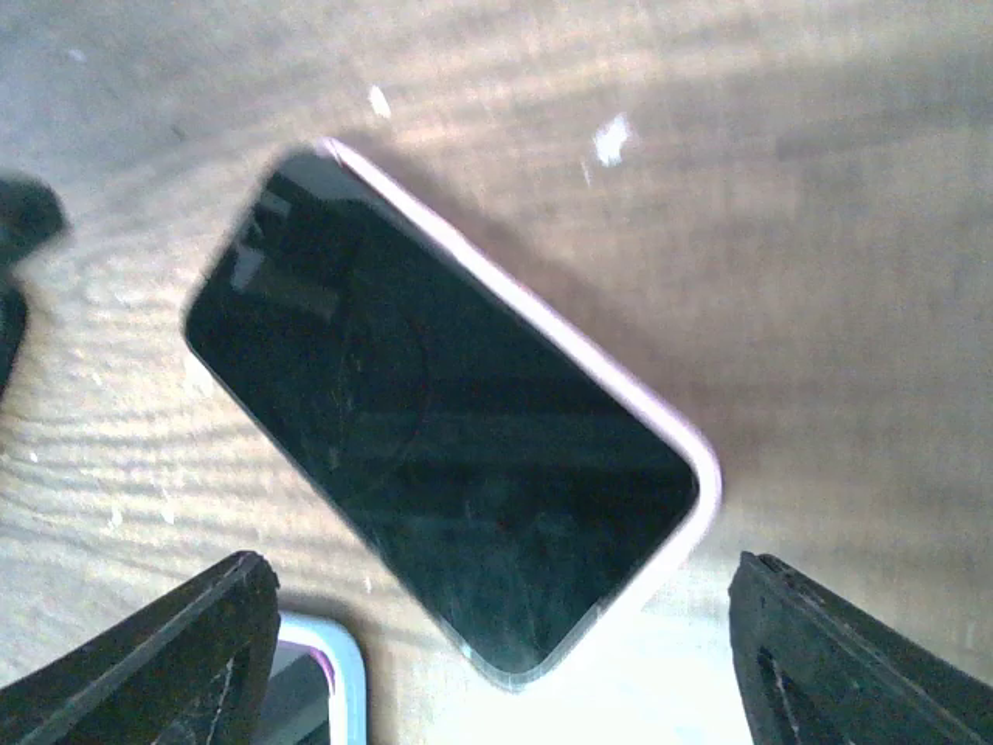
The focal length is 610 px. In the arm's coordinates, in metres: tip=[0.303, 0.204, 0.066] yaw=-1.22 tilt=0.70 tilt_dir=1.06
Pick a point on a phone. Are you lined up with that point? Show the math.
Phone: at (522, 481)
Spot straight below the gripper: (595, 542)
Offset right in the picture ≈ -0.017 m
Offset up in the picture ≈ 0.013 m
Picture right, in the arm's axes = (cos(yaw), sin(yaw)) = (cos(-1.22), sin(-1.22)) = (0.344, -0.939)
Picture up, in the arm's axes = (-sin(yaw), cos(yaw)) = (0.939, 0.344)
Move = offset right * picture right + offset up * picture up = -0.017 * (0.344, -0.939) + 0.013 * (0.939, 0.344) = (0.006, 0.020) m
Target = tip + move = (0.303, 0.204) + (0.006, 0.020) = (0.309, 0.224) m
Length of the move = sqrt(0.006^2 + 0.020^2) = 0.021 m
Lined up (within 0.02 m)? 0.021 >= 0.02, so no
